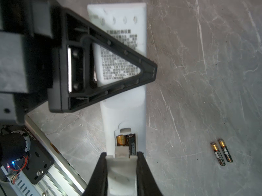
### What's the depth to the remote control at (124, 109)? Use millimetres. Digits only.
112

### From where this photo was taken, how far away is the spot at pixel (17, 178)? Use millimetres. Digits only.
273

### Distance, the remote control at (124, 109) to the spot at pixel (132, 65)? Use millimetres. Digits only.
41

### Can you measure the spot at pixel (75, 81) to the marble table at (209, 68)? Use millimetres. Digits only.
308

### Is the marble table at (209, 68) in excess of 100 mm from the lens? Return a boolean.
True

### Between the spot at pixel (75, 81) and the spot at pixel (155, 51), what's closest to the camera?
spot at pixel (75, 81)

